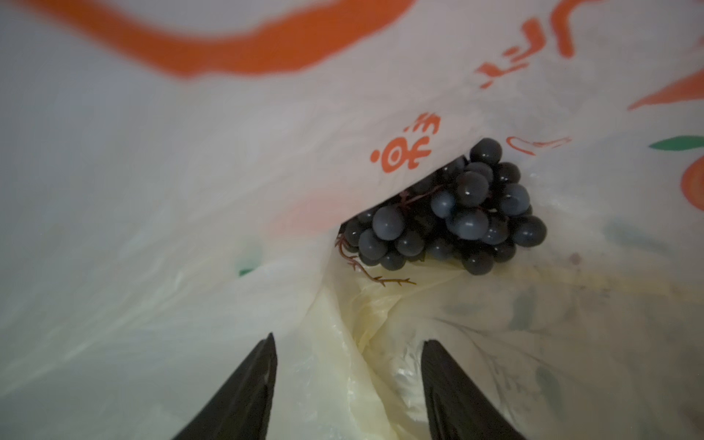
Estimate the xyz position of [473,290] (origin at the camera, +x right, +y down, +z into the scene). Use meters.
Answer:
(0.083, 0.047, 0.164)

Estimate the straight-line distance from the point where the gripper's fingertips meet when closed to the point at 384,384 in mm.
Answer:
89

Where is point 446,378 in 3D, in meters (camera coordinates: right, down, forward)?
(0.029, 0.045, 0.073)

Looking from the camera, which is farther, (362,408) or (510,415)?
(362,408)

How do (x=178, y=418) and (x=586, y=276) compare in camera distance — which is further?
(x=178, y=418)

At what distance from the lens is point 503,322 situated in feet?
0.501

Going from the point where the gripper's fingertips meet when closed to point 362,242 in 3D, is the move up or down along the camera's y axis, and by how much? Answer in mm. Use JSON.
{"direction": "up", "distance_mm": 35}

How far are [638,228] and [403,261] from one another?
0.140 m

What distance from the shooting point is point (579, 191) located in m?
0.166

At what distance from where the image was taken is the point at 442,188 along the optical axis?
0.149 meters

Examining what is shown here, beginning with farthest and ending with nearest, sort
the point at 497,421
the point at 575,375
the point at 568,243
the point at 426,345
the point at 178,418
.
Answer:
the point at 178,418
the point at 568,243
the point at 575,375
the point at 426,345
the point at 497,421

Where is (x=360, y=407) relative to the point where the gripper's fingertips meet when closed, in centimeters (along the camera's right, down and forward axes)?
(0.7, 6.8, 6.8)

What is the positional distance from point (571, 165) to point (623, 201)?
0.035 m

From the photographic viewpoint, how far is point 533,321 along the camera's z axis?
148 millimetres

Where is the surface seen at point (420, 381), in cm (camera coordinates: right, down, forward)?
(4.6, 9.8, 15.6)

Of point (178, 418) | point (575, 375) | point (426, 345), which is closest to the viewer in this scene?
point (426, 345)

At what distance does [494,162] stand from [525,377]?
11.7 centimetres

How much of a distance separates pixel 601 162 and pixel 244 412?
241mm

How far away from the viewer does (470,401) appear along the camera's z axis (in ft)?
0.213

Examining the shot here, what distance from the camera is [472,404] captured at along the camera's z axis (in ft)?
0.210

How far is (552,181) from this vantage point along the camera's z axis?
0.174 metres

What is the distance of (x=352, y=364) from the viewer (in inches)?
6.88

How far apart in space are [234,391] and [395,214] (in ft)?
0.342

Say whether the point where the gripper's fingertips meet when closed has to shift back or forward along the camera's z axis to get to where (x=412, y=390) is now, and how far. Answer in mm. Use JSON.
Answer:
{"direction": "forward", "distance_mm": 60}

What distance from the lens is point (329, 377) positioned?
177mm

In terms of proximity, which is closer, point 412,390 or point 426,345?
point 426,345
